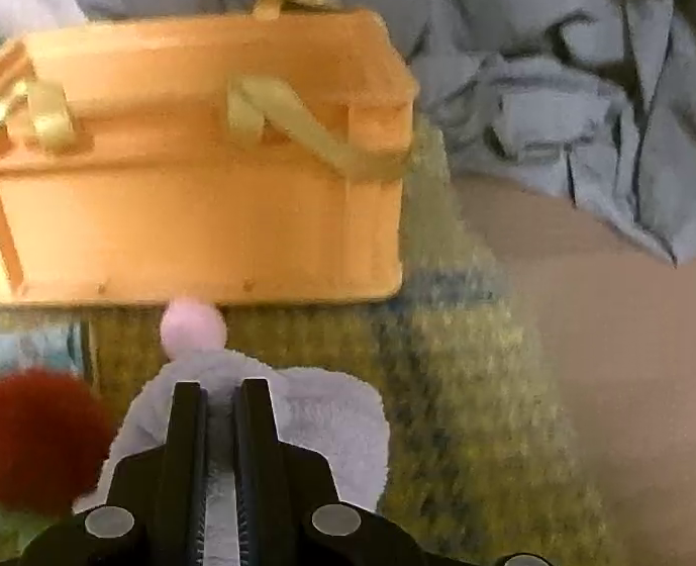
Input: What is the distance between the camera and pixel 657,272 in mm? Use a full sentence.
Output: Pixel 657,272 sits 451 millimetres from the camera.
Input: How much distance separates the camera from pixel 527,379 in mm? Use a full sentence.
Output: From the lens, pixel 527,379 is about 354 millimetres away.
Input: I'd like the distance from the camera to pixel 326,198. [mm] Use a full sentence.
Output: Pixel 326,198 lies at roughly 360 millimetres from the camera.
Input: Pixel 413,563 is how far from the camera in mm? Use a full sentence.
Output: The z-distance from the camera to pixel 413,563 is 76 millimetres.
